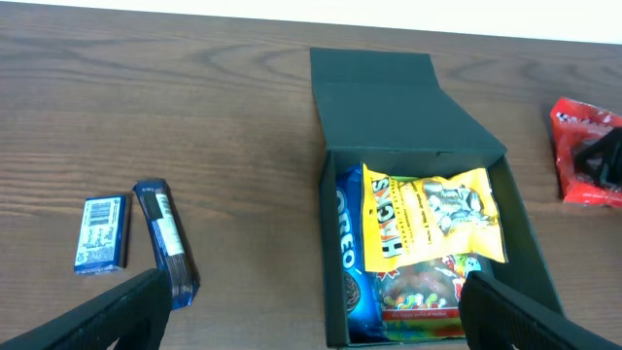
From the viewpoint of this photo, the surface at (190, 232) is 35 centimetres away.
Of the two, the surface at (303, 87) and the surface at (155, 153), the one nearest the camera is the surface at (155, 153).
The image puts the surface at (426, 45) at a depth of 54 centimetres.
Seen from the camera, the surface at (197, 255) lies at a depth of 34 centimetres.
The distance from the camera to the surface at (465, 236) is 33 centimetres.
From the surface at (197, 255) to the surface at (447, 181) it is 28 centimetres.
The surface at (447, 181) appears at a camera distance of 35 centimetres.
